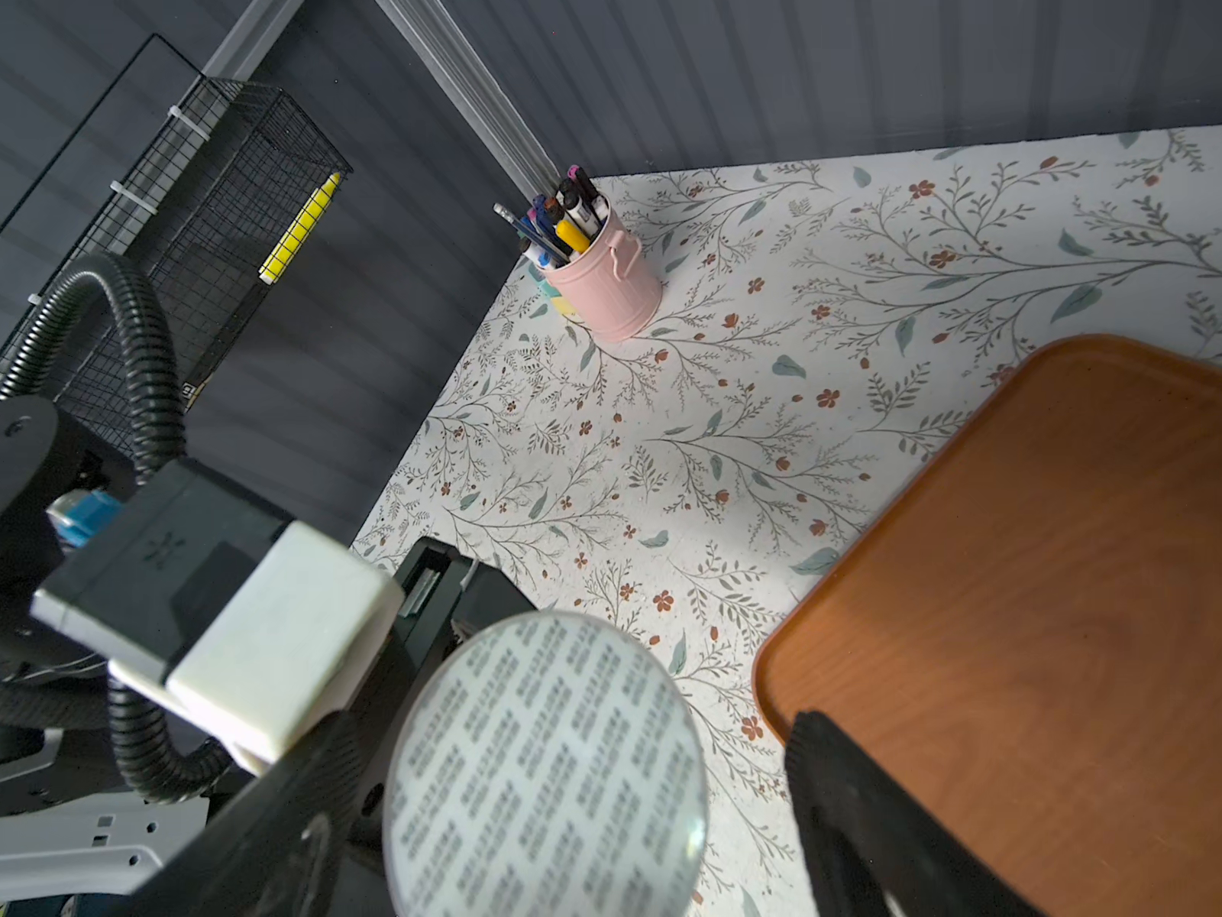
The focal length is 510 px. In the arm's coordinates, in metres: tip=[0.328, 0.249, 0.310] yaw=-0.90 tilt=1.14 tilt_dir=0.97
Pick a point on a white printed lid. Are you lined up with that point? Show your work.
White printed lid: at (548, 791)
Spot straight below the gripper: (582, 743)
Gap right in the image ≈ 0.000 m
Gap up in the image ≈ -0.008 m
Image right, in the arm's axes = (cos(yaw), sin(yaw)) = (cos(-0.90), sin(-0.90)) = (0.622, -0.783)
Image up, in the arm's axes = (-sin(yaw), cos(yaw)) = (0.783, 0.622)
Move = gap right × image right + gap up × image up = 0.000 × (0.622, -0.783) + (-0.008) × (0.783, 0.622) = (-0.006, -0.005) m
Goal = tip + move = (0.328, 0.249) + (-0.006, -0.005) = (0.322, 0.244) m
Length of the move = √((-0.006)² + (-0.005)²) = 0.008 m
Lined up (within 0.02 m)? 0.008 < 0.02, so yes
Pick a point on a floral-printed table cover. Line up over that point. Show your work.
Floral-printed table cover: at (660, 472)
Spot straight below the gripper: (582, 743)
Gap right in the image ≈ -0.101 m (measured parallel to the ground, though from here the point appears right of the landing spot)
Gap up in the image ≈ 0.237 m
Image right, in the arm's axes = (cos(yaw), sin(yaw)) = (cos(-0.90), sin(-0.90)) = (0.622, -0.783)
Image up, in the arm's axes = (-sin(yaw), cos(yaw)) = (0.783, 0.622)
Move = gap right × image right + gap up × image up = -0.101 × (0.622, -0.783) + 0.237 × (0.783, 0.622) = (0.123, 0.226) m
Goal = tip + move = (0.328, 0.249) + (0.123, 0.226) = (0.451, 0.475) m
Length of the move = √(0.123² + 0.226²) = 0.257 m
Lined up before the move (within 0.02 m)? 0.257 ≥ 0.02, so no
